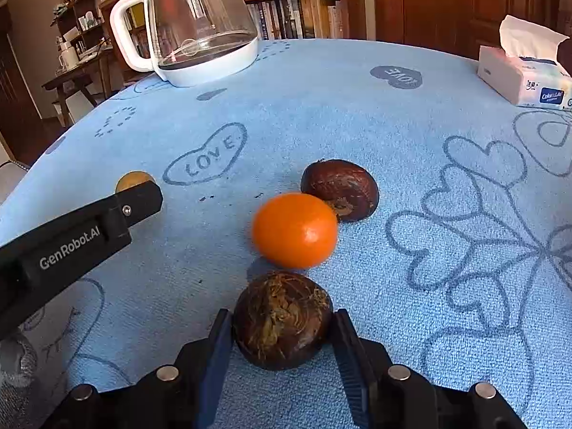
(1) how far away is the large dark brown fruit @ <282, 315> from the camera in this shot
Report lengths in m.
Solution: I'd say 0.108 m.
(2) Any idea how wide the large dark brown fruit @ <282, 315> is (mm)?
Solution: I'd say 38 mm.
